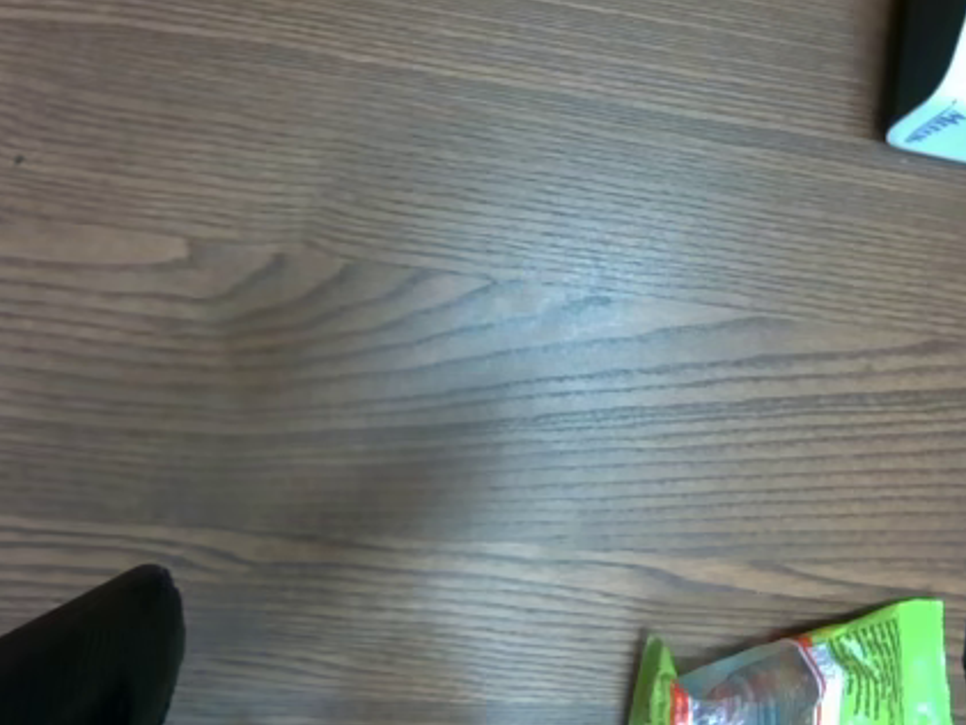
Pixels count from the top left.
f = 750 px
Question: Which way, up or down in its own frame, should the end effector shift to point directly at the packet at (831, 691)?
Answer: down

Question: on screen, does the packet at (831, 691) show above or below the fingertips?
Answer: below

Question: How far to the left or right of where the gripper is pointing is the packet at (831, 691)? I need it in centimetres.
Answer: right 12.7cm

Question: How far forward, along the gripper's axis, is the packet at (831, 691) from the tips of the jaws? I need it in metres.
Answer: 0.172m

